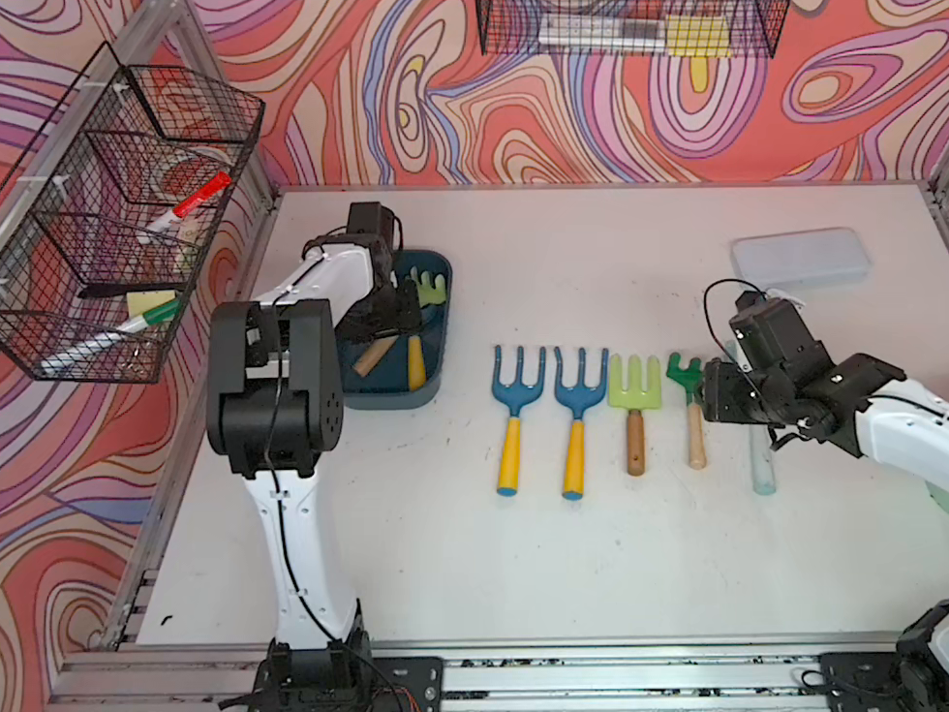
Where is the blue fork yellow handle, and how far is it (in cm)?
(578, 396), 97.4 cm
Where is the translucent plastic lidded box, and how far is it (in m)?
(793, 257), 1.106 m
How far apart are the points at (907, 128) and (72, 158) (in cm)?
117.7
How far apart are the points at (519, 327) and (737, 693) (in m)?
0.53
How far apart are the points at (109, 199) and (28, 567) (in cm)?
39.4
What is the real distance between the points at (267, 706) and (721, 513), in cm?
54.4
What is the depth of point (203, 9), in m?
1.00
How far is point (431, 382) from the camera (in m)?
0.95
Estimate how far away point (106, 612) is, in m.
0.85
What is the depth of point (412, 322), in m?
0.95
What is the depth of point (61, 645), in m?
0.77
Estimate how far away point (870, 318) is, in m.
1.07
